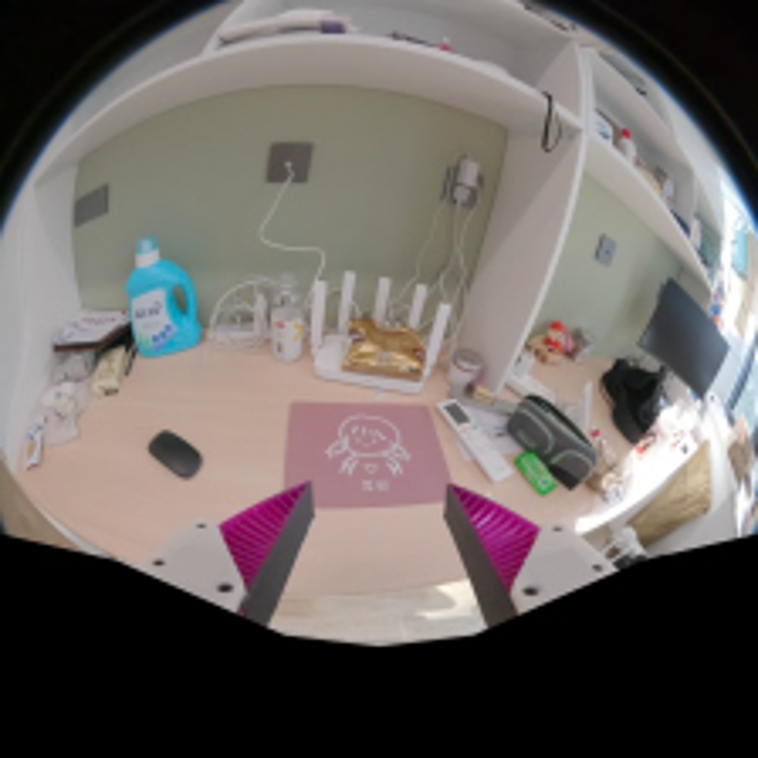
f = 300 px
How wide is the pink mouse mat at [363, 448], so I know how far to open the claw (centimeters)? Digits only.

25.7

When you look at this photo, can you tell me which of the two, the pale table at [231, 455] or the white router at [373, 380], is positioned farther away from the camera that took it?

white router

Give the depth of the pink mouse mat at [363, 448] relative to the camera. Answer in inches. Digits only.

18.7

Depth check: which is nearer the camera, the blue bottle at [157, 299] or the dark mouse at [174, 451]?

dark mouse

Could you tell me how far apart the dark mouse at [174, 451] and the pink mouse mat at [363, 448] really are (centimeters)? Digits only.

31.2

